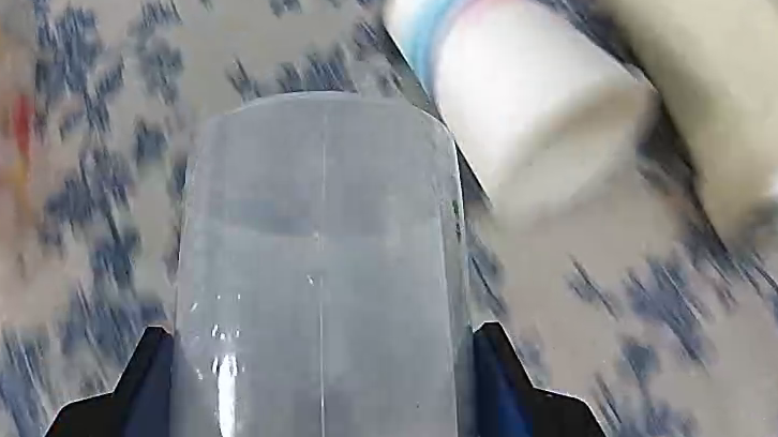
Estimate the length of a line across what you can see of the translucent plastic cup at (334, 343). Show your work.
Actual span ~ 4.8 cm
Edges: (176, 343), (468, 343)
Apparent span = 468 - 176 = 292 px
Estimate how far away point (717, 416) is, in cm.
20.0
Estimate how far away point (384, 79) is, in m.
0.26
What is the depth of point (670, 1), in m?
0.23
